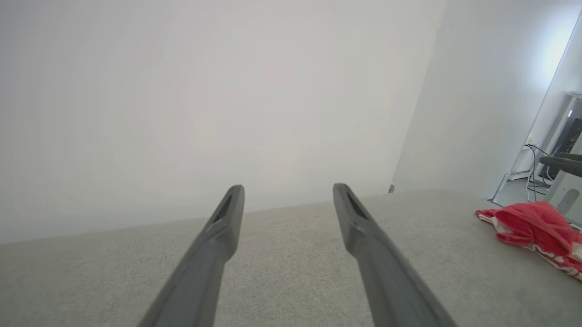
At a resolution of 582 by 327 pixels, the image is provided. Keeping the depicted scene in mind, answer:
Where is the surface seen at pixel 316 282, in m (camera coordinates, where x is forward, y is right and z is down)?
(0.245, 0.028, 0.143)

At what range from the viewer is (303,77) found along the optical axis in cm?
47.6

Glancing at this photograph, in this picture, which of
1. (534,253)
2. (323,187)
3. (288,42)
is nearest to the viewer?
(534,253)

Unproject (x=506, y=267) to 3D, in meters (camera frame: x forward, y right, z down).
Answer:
(0.273, 0.281, 0.148)

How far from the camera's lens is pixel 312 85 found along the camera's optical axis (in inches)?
19.29

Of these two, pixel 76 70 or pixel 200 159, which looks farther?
pixel 200 159

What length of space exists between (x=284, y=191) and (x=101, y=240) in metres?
0.370

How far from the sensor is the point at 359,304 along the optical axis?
22.4cm

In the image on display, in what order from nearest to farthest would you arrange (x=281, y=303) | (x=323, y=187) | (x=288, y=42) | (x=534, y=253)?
(x=281, y=303)
(x=534, y=253)
(x=288, y=42)
(x=323, y=187)

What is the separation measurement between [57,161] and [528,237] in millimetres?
764

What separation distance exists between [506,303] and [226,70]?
1.676 feet

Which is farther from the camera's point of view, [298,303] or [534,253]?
[534,253]

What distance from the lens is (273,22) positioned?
0.404 m

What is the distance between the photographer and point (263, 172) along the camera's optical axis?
0.523m

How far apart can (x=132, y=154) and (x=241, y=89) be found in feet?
0.765

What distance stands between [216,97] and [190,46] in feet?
0.307

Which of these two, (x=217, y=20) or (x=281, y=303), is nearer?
(x=281, y=303)

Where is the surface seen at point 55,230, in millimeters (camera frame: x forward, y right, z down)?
(384, -434, 142)

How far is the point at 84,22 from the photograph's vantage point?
0.971 feet

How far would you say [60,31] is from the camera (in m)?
0.288

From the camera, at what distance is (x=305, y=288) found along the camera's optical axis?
0.239 meters

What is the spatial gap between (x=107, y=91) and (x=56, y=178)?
18.2cm

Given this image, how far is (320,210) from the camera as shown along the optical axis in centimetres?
38.0
